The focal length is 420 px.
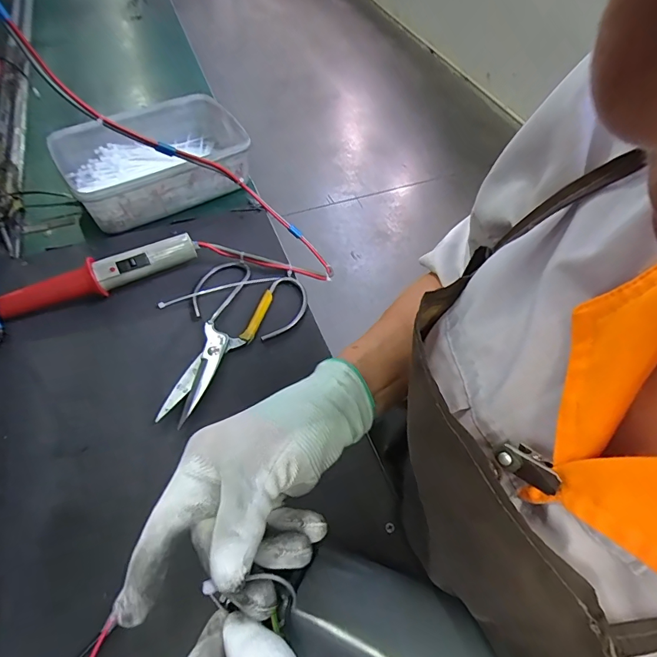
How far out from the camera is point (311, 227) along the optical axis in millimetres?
1590

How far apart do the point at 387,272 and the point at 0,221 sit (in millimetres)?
1139

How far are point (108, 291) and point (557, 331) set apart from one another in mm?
436

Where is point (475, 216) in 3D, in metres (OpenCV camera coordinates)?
(0.092, -0.069, 0.262)

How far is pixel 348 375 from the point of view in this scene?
27.6cm

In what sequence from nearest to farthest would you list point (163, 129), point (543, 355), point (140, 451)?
1. point (543, 355)
2. point (140, 451)
3. point (163, 129)

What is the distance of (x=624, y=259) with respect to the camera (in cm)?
16.7

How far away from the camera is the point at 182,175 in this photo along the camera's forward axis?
506 millimetres

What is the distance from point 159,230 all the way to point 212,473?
15.33 inches

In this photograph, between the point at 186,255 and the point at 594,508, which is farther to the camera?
the point at 186,255

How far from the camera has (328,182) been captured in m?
1.725

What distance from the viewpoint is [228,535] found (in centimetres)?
21.9

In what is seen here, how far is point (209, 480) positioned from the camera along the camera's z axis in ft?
0.780

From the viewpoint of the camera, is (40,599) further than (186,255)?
No

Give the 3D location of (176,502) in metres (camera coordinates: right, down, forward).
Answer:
(-0.084, 0.096, 0.233)

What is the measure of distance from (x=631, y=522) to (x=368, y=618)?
7.17 inches

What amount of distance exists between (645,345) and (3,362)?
51.0 centimetres

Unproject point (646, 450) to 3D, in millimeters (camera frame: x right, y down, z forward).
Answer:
(116, 45, 154)

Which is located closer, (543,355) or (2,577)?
(543,355)

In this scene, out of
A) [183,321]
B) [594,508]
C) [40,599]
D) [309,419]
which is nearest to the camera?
[594,508]

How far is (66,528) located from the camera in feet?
1.082

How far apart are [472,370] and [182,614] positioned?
0.856 ft

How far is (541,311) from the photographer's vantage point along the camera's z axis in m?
0.191
